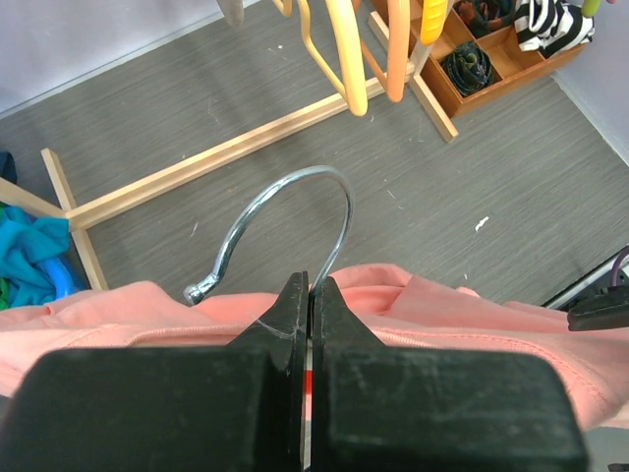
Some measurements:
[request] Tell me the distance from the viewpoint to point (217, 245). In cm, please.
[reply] From where the picture was taken, point (217, 245) is about 58.5cm away.
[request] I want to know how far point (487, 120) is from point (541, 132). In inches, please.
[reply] Point (541, 132) lies at a distance from point (487, 120) of about 3.7in.
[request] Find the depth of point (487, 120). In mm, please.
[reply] The camera is separated from point (487, 120) by 657mm.
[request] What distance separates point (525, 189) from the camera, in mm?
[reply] The z-distance from the camera to point (525, 189) is 628mm.
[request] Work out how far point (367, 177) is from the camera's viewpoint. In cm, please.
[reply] Point (367, 177) is at a depth of 62.2cm.
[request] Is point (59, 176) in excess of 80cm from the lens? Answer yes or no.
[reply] No
